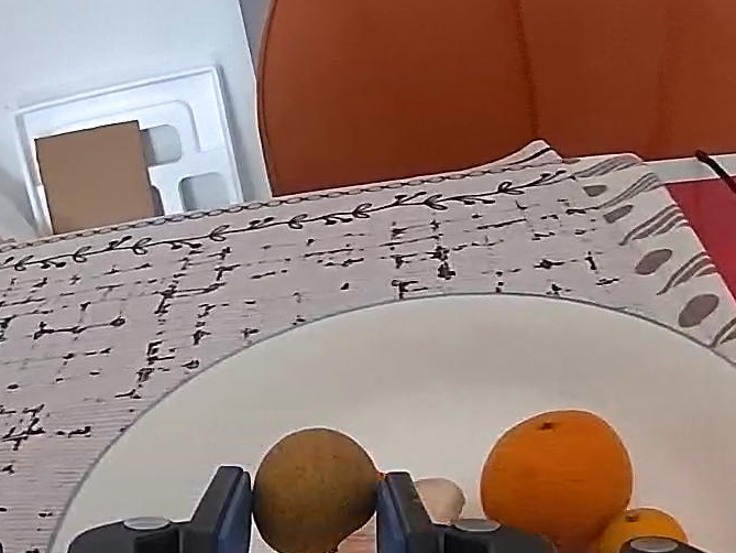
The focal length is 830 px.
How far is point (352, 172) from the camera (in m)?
0.66
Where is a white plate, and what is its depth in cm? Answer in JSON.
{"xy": [420, 381], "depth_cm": 27.3}
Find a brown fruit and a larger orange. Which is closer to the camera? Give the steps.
Brown fruit: pixel (317, 480), depth ≈ 13.0 cm
Larger orange: pixel (556, 476), depth ≈ 20.6 cm
Comparison: 13.0 < 20.6
Closer: brown fruit
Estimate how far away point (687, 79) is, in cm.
65.8
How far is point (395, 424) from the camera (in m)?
0.27
